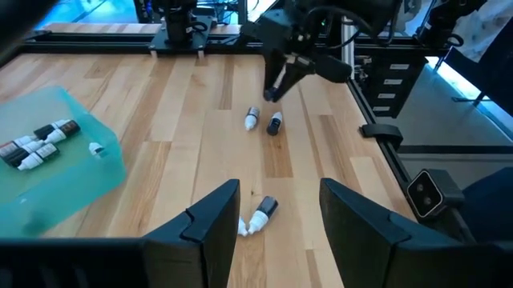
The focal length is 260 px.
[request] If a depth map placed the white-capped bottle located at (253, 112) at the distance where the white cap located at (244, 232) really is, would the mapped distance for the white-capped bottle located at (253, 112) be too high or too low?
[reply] too low
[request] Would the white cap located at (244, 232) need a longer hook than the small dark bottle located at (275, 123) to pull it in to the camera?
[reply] no
